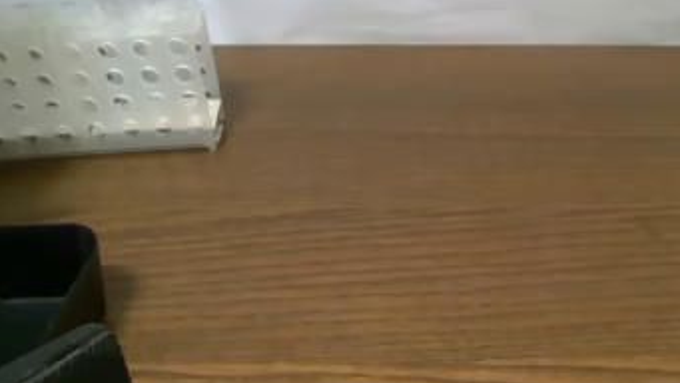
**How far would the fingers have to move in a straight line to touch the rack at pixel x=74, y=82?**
0.426 metres.

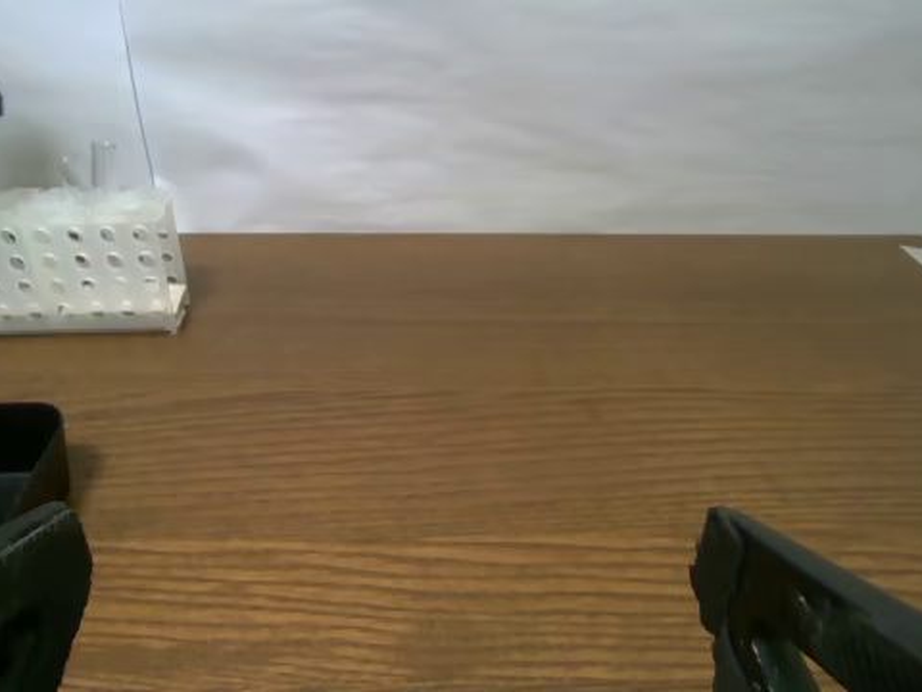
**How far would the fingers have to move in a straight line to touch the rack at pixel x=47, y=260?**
0.421 metres.

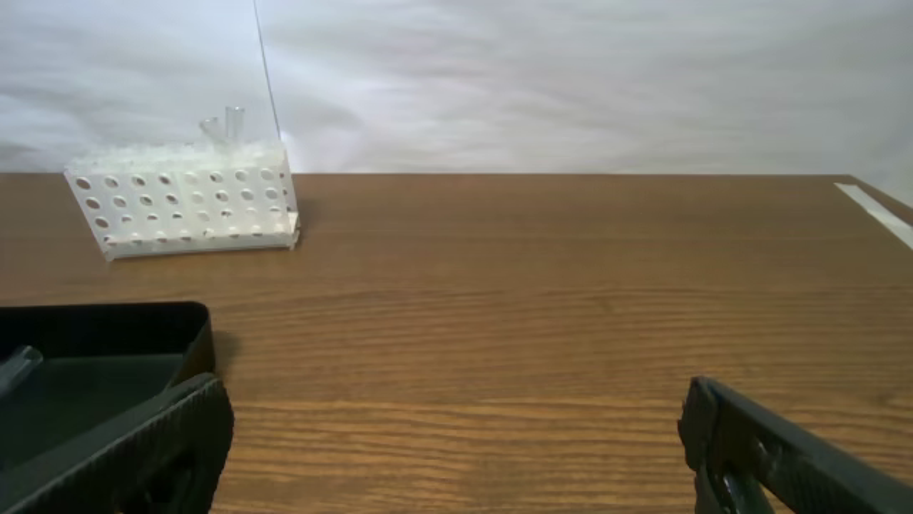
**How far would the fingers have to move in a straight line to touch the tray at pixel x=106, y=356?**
0.350 metres.

